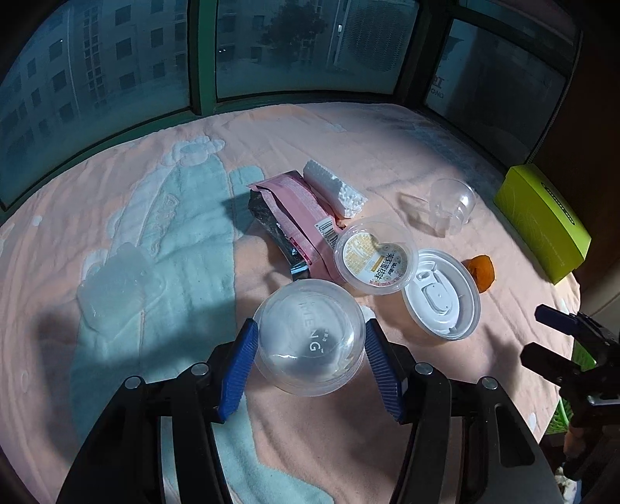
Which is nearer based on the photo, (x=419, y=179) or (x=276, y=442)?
(x=276, y=442)

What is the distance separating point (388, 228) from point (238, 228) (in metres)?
0.144

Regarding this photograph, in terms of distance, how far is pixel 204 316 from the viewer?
0.569 ft

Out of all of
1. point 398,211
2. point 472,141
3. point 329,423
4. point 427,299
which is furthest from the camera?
point 472,141

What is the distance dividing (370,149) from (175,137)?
0.336m

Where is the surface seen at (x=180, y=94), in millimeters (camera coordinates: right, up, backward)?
(-260, 342, -340)

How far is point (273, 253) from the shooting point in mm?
213

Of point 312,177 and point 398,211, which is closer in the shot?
point 312,177

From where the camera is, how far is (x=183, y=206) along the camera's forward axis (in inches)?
9.39

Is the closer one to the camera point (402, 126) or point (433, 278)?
point (433, 278)

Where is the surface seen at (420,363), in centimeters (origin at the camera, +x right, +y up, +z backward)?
(4.2, -3.8, -7.7)

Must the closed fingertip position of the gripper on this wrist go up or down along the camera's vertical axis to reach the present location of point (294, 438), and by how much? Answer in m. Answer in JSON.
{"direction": "down", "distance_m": 0.085}

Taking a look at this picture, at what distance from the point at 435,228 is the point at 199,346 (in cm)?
28.2

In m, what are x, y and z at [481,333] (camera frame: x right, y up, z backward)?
(0.177, -0.071, -0.191)

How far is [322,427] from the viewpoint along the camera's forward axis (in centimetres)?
13.8

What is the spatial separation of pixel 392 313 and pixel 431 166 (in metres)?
0.308

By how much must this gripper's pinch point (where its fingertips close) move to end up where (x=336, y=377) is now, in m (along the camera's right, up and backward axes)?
(0.015, -0.027, 0.012)

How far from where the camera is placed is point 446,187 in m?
0.240

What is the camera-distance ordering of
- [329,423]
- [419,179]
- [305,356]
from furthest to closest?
[419,179]
[329,423]
[305,356]

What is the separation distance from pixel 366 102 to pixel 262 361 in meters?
0.678

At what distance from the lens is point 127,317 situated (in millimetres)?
160

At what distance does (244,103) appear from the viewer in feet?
1.363

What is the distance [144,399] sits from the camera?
5.5 centimetres

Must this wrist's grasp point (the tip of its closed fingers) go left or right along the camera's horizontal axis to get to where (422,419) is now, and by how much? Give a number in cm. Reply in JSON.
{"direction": "right", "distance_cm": 3.2}

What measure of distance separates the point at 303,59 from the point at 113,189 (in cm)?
48.5

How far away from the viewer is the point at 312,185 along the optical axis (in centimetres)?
22.3

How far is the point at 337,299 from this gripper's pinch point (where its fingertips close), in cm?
2.3
